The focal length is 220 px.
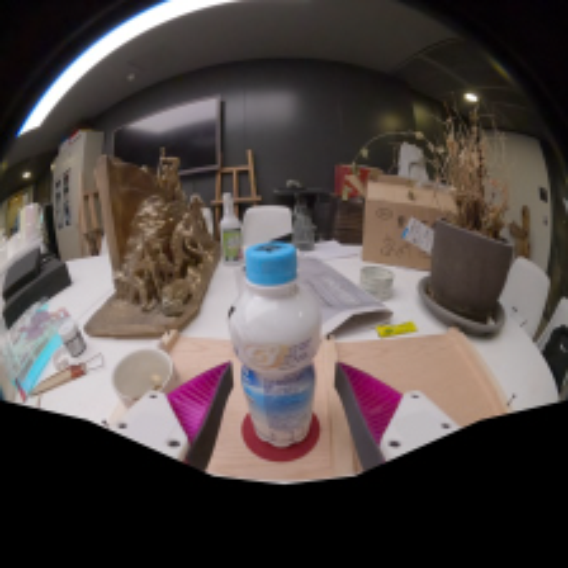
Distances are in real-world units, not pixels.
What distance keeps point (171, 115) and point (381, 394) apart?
281.8 cm

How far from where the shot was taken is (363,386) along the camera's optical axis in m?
0.113

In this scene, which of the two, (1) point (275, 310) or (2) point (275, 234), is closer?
(1) point (275, 310)

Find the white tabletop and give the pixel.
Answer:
(521,356)

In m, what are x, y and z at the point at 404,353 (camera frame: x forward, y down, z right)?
(0.317, 0.118, 0.198)

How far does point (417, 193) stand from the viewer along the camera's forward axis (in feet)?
1.925

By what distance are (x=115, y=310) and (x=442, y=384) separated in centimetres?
64.0

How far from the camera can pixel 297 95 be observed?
5.664 feet

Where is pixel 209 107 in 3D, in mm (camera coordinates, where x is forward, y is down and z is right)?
(1678, -1863, -811)

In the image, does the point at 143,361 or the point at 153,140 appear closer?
the point at 143,361

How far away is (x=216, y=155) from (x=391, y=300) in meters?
2.203

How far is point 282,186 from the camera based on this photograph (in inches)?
85.75

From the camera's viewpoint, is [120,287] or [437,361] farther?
[120,287]

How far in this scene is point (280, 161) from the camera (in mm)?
2062

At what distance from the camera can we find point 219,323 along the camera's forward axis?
0.419 metres

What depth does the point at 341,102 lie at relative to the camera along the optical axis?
176.4 cm

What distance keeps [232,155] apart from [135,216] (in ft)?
6.387

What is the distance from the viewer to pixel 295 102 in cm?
177.2

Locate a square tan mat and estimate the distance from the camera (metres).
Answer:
(434, 374), 0.264 metres
